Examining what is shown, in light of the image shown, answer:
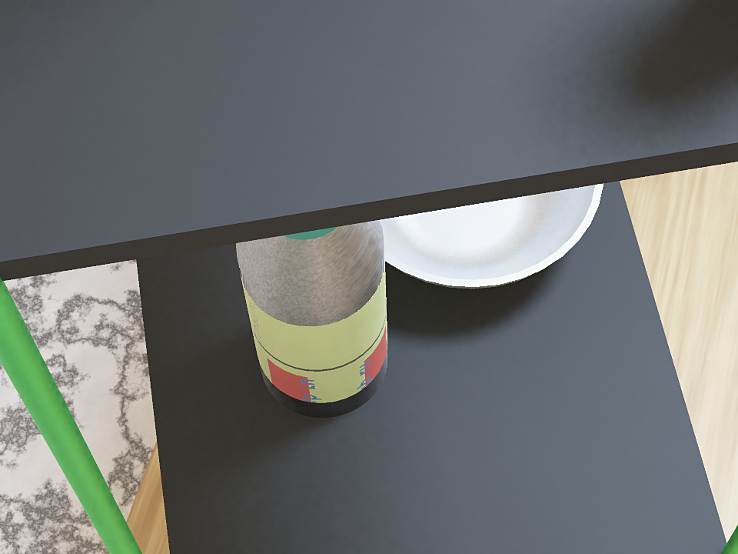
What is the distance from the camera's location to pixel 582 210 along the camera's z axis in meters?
0.602

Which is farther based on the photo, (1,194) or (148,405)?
(148,405)

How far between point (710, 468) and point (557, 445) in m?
0.344

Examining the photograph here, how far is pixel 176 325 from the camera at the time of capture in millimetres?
610

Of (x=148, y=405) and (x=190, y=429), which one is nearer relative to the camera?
(x=190, y=429)

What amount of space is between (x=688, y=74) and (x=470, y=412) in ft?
0.992

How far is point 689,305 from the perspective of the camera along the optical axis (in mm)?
947

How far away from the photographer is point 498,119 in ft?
0.978

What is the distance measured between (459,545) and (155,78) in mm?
304

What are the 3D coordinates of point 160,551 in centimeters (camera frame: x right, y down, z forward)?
(-12.2, 16.0, 88.0)

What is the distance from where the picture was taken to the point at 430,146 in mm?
295

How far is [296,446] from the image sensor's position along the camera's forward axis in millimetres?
584

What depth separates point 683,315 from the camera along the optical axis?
0.944 metres

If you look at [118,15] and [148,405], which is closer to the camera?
[118,15]

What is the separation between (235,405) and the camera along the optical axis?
0.593 m

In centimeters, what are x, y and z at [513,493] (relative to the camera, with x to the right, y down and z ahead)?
(5.5, 8.2, 57.3)

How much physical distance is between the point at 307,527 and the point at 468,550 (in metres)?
0.061

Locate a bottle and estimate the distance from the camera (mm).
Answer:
(319,315), 511 mm
